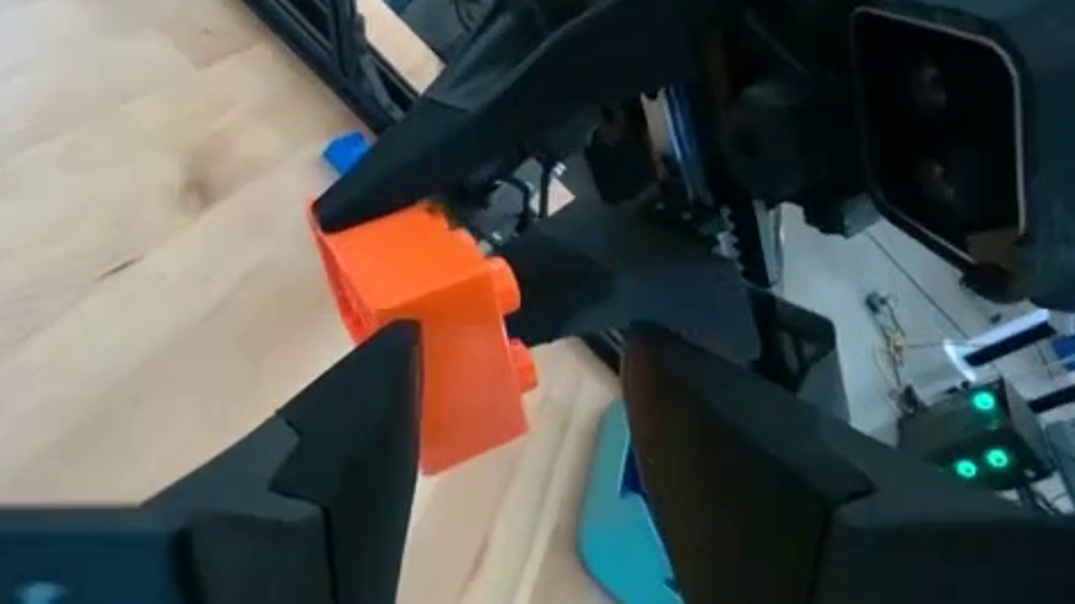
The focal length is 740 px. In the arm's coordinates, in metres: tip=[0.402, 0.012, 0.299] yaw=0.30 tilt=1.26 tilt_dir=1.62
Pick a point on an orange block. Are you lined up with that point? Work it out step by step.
Orange block: at (410, 269)
Where the gripper would land, going straight down: (447, 414)
Offset right in the picture ≈ -0.013 m
Offset up in the picture ≈ 0.019 m
Picture right, in the arm's axes = (cos(yaw), sin(yaw)) = (cos(0.30), sin(0.30)) = (0.955, 0.296)
Picture up, in the arm's axes = (-sin(yaw), cos(yaw)) = (-0.296, 0.955)
Move = offset right × picture right + offset up × picture up = -0.013 × (0.955, 0.296) + 0.019 × (-0.296, 0.955) = (-0.018, 0.014) m
New position = tip + move = (0.402, 0.012) + (-0.018, 0.014) = (0.384, 0.026) m
Distance to move = √((-0.018)² + 0.014²) = 0.023 m
Lined up (within 0.02 m)? 0.023 ≥ 0.02, so no
